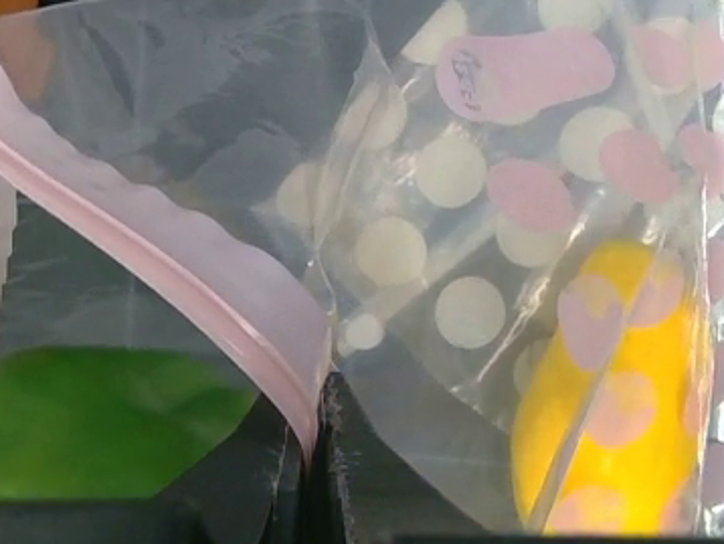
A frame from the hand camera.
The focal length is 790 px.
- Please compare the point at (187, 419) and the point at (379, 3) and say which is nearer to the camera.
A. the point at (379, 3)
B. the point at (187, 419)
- B
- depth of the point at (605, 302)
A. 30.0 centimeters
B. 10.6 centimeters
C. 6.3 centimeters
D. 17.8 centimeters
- A
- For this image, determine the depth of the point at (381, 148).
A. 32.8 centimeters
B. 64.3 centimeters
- A
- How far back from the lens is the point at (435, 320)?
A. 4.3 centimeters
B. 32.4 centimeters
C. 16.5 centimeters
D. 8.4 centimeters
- B
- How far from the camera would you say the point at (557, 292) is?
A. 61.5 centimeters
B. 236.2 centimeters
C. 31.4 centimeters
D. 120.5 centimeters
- C
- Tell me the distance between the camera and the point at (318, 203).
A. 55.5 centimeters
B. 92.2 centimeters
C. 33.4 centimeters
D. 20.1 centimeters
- C
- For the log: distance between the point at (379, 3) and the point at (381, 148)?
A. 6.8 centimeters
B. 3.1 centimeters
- A
